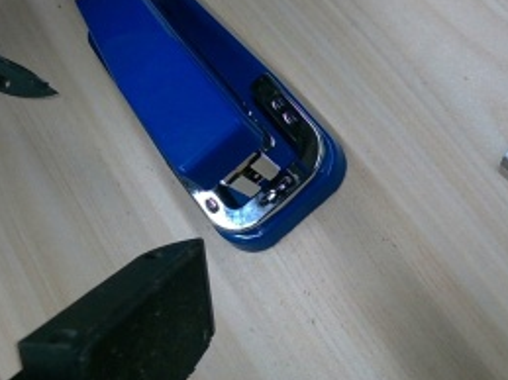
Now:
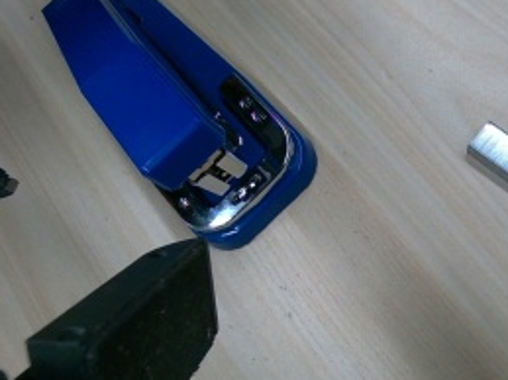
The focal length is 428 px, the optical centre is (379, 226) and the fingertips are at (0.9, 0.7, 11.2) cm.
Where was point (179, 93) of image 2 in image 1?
[219, 92]
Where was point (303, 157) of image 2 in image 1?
[333, 161]
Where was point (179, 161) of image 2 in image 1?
[217, 162]
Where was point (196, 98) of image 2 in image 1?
[232, 97]
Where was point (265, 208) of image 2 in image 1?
[292, 211]
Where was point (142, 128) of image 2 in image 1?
[179, 126]
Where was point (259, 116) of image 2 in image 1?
[292, 118]
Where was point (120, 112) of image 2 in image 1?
[158, 109]
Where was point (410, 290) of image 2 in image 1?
[438, 302]
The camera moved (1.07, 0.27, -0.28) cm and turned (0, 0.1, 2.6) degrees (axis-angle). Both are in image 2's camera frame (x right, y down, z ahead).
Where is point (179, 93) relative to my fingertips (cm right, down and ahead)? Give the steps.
Same point in image 1: (219, 92)
Lens distortion: small
Without the rotation = (219, 92) rotated by (0, -0.1, -2.6) degrees = (212, 99)
Disparity in x = 212 - 179 = 33 px
Pixels from centre = 212 - 379 = -167 px
Depth = (focal length * move right - pixels from centre * move ahead) / disparity = (428 * 1.07 - (-167) * (-0.28)) / 33 = (457.96 - 46.76) / 33 = 411.2 / 33 = 12.5 cm
Right of the camera = (x - centre x) * depth / focal length = (179 - 379) * 12.5 / 428 = -5.8 cm
Down from the camera = (y - centre y) * depth / focal length = (93 - 226) * 12.5 / 428 = -3.9 cm
From the fingertips = (right, down, depth) - fingertips = (-5.8, -3.9, 12.5) - (0.9, 0.7, 11.2) = (-6.7, -4.6, 1.3) cm
Is that point where the fingertips would close? no
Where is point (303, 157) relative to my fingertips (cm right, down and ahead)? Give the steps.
Same point in image 1: (333, 161)
Lens distortion: small
Without the rotation = (333, 161) rotated by (0, -0.1, -2.6) degrees = (329, 163)
Disparity in x = 329 - 303 = 26 px
Pixels from centre = 329 - 379 = -50 px
Depth = (focal length * move right - pixels from centre * move ahead) / disparity = (428 * 1.07 - (-50) * (-0.28)) / 26 = (457.96 - 14) / 26 = 443.96 / 26 = 17.1 cm
Right of the camera = (x - centre x) * depth / focal length = (303 - 379) * 17.1 / 428 = -3.0 cm
Down from the camera = (y - centre y) * depth / focal length = (157 - 226) * 17.1 / 428 = -2.8 cm
From the fingertips = (right, down, depth) - fingertips = (-3.0, -2.8, 17.1) - (0.9, 0.7, 11.2) = (-3.9, -3.5, 5.9) cm
Is that point where the fingertips would close? no
